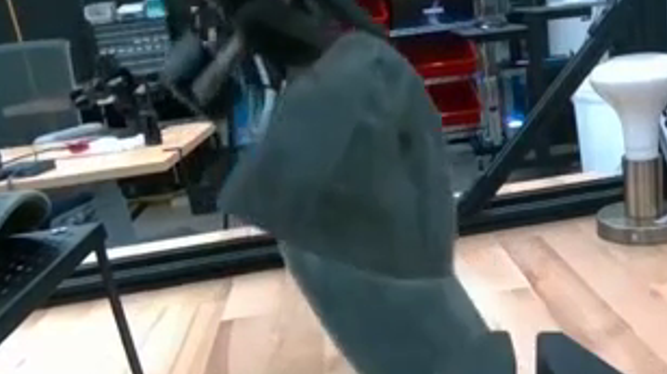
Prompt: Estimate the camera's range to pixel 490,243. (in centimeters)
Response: 72.6 centimeters, roughly.

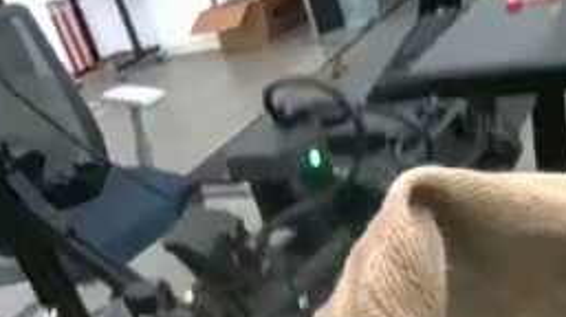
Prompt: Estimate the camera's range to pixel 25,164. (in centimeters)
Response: 100.0 centimeters, roughly.

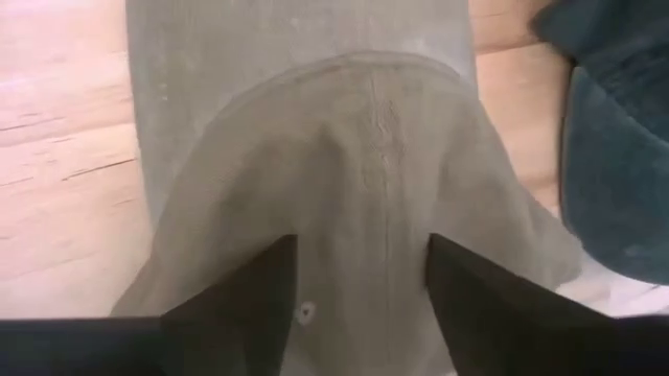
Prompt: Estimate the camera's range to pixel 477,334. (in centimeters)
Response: 7.6 centimeters, roughly.

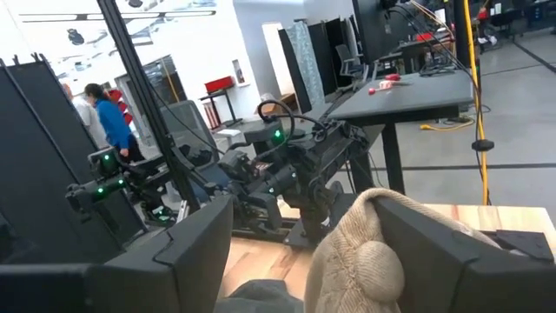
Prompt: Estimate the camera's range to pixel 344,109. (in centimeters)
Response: 108.1 centimeters, roughly.

